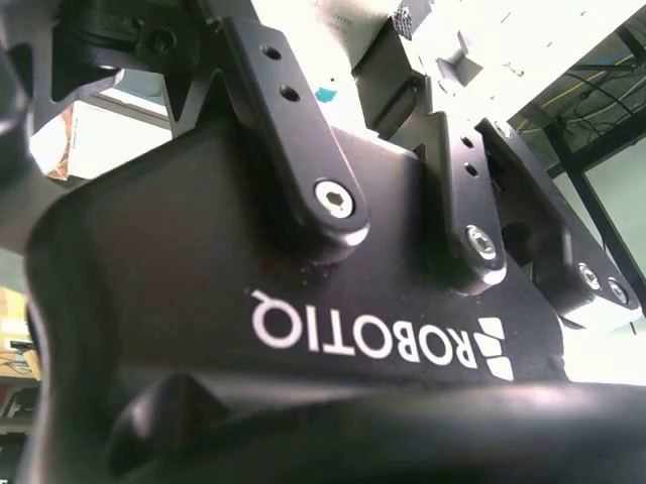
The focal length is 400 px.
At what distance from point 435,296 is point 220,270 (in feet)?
0.149

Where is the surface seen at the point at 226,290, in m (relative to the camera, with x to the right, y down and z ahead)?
(-0.015, 0.008, 0.065)

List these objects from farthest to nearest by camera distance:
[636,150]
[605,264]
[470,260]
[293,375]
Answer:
[636,150], [605,264], [470,260], [293,375]

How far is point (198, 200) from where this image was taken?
72 mm

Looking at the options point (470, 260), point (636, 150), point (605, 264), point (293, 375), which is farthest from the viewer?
point (636, 150)

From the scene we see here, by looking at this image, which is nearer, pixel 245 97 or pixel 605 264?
pixel 245 97

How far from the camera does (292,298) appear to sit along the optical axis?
2.72 inches

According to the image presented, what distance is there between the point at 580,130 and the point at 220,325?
203.9 cm

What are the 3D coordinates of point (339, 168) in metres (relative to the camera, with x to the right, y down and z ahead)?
(0.004, -0.015, 0.082)

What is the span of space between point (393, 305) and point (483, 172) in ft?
0.176

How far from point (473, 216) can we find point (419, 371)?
41 mm

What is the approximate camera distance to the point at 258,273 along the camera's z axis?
69 mm

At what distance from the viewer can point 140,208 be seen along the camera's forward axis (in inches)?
2.60

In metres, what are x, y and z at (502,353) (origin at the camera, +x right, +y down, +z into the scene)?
(0.039, 0.024, 0.085)

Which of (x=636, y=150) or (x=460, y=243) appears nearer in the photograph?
(x=460, y=243)

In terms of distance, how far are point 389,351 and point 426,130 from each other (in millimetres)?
74

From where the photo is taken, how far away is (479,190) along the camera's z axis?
0.338ft

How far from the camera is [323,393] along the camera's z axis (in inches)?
2.45

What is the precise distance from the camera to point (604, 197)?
1.712 meters

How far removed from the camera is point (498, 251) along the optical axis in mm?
91

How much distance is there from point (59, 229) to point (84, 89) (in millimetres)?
73

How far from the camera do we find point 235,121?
0.288 ft
